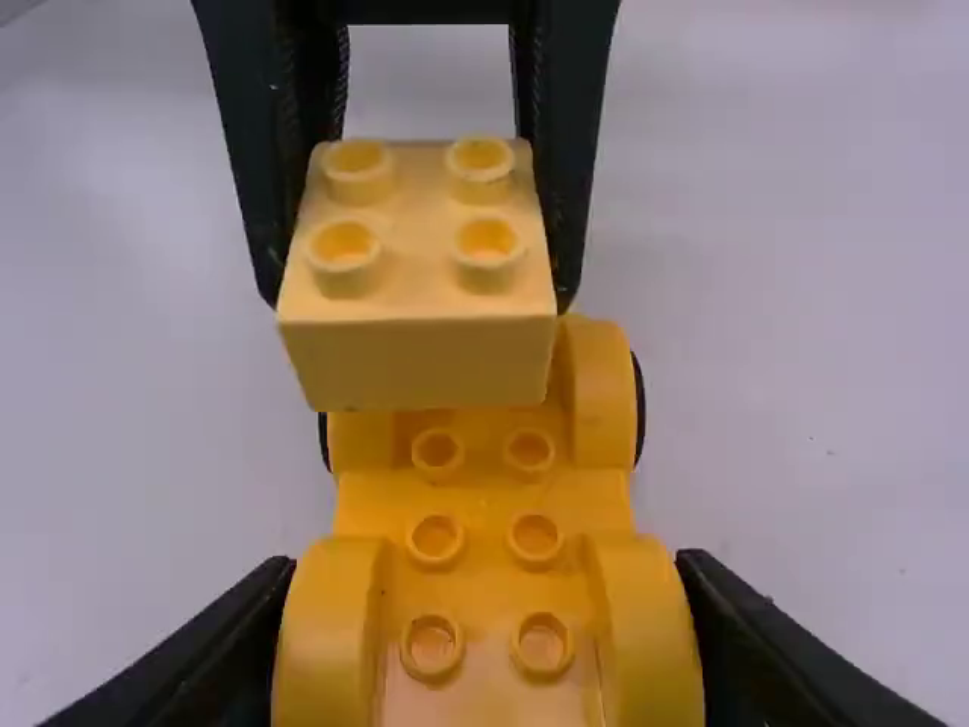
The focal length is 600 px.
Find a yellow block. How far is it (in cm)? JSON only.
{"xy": [418, 296], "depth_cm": 7.2}
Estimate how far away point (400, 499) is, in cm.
10.2
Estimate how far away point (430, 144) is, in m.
0.089
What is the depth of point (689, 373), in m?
0.147
